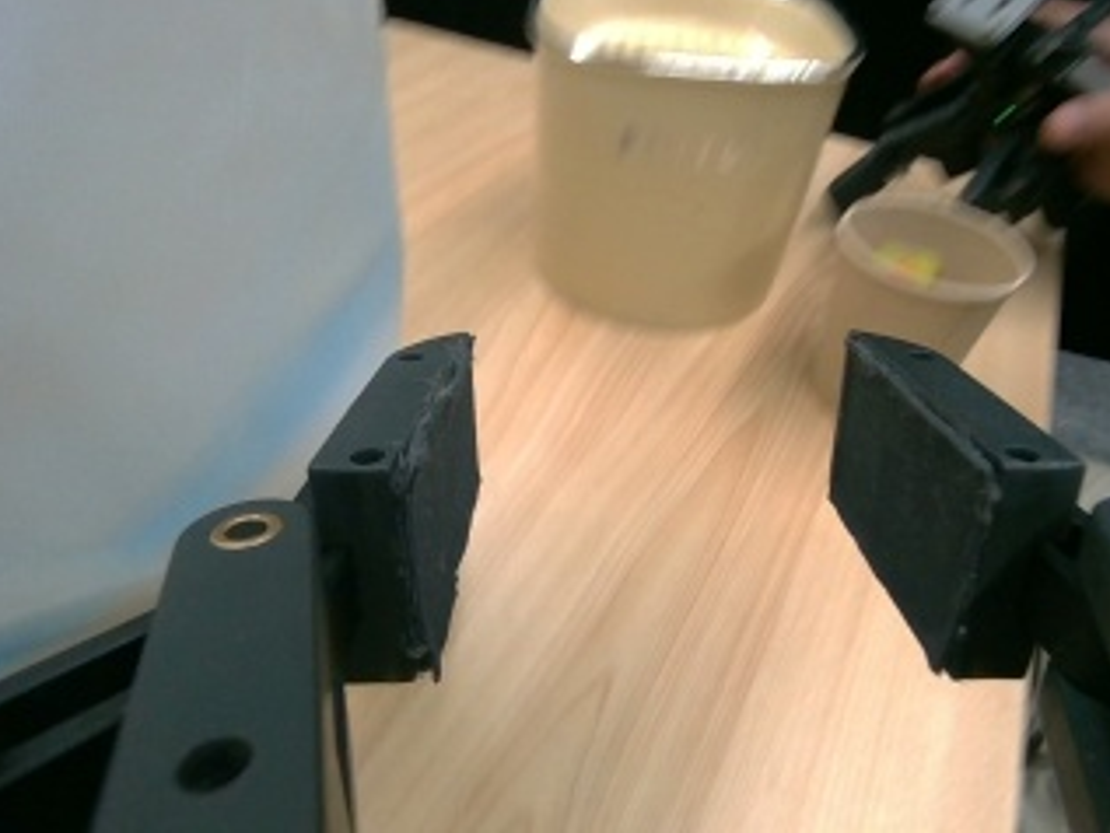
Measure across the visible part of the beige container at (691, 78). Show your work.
Actual span ≈ 12.2 cm
Edges: (540, 159), (814, 159)
Apparent span = 814 − 540 = 274 px
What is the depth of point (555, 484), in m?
0.301
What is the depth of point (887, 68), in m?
0.767
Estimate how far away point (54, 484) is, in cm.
10.7
